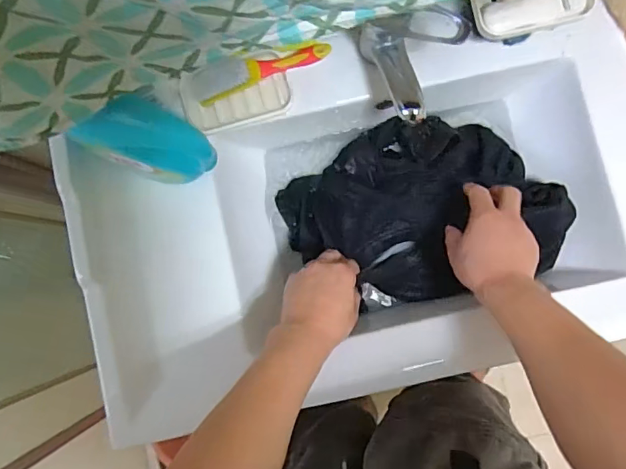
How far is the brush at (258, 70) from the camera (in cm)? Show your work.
Edges: (192, 97), (328, 43)
Physical span parallel to the image plane ≈ 18.0 cm
Span in the image = √((328 - 192)² + (97 - 43)²) = 146 px
Focal length ≈ 500 px
Distance = focal length × physical span / span in the image = 500 × 18.0 / 146 = 61.6 cm
